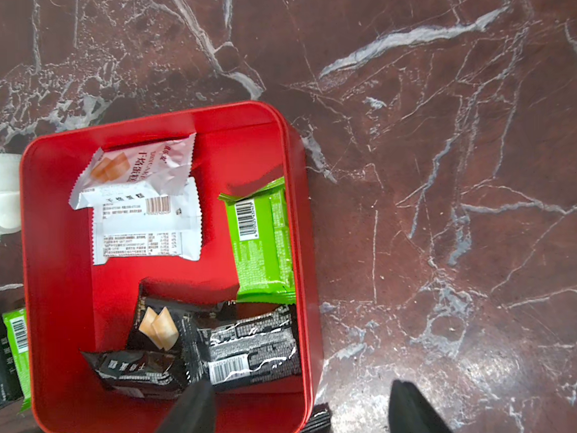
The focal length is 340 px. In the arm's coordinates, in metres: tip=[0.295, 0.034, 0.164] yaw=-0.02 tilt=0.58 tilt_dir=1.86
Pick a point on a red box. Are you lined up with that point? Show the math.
Red box: at (248, 149)
Going straight down, the gripper lands at: (343, 299)
Gap right in the picture: about -0.070 m
Gap up in the picture: about 0.102 m
Picture right, in the arm's axes = (cos(yaw), sin(yaw)) = (cos(-0.02), sin(-0.02)) = (1.000, -0.020)
Picture up, in the arm's axes = (-sin(yaw), cos(yaw)) = (0.020, 1.000)
Move = gap right * picture right + gap up * picture up = -0.070 * (1.000, -0.020) + 0.102 * (0.020, 1.000) = (-0.068, 0.103) m
New position = tip + move = (0.295, 0.034) + (-0.068, 0.103) = (0.227, 0.137) m
Distance to move = sqrt((-0.068)^2 + 0.103^2) = 0.123 m
Lined up (within 0.02 m)? 0.123 >= 0.02, so no
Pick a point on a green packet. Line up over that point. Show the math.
Green packet: at (255, 213)
Going straight down, the gripper lands at: (343, 299)
Gap right in the picture: about -0.060 m
Gap up in the picture: about 0.056 m
Picture right, in the arm's axes = (cos(yaw), sin(yaw)) = (cos(-0.02), sin(-0.02)) = (1.000, -0.020)
Picture up, in the arm's axes = (-sin(yaw), cos(yaw)) = (0.020, 1.000)
Move = gap right * picture right + gap up * picture up = -0.060 * (1.000, -0.020) + 0.056 * (0.020, 1.000) = (-0.059, 0.057) m
New position = tip + move = (0.295, 0.034) + (-0.059, 0.057) = (0.236, 0.091) m
Distance to move = sqrt((-0.059)^2 + 0.057^2) = 0.082 m
Lined up before moving (within 0.02 m)? 0.082 >= 0.02, so no
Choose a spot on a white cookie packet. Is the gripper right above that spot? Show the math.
White cookie packet: at (147, 226)
Going straight down, the gripper lands at: (343, 299)
Gap right in the picture: about -0.144 m
Gap up in the picture: about 0.047 m
Picture right, in the arm's axes = (cos(yaw), sin(yaw)) = (cos(-0.02), sin(-0.02)) = (1.000, -0.020)
Picture up, in the arm's axes = (-sin(yaw), cos(yaw)) = (0.020, 1.000)
Move = gap right * picture right + gap up * picture up = -0.144 * (1.000, -0.020) + 0.047 * (0.020, 1.000) = (-0.143, 0.050) m
New position = tip + move = (0.295, 0.034) + (-0.143, 0.050) = (0.152, 0.084) m
Distance to move = sqrt((-0.143)^2 + 0.050^2) = 0.151 m
Lined up (within 0.02 m)? 0.151 >= 0.02, so no
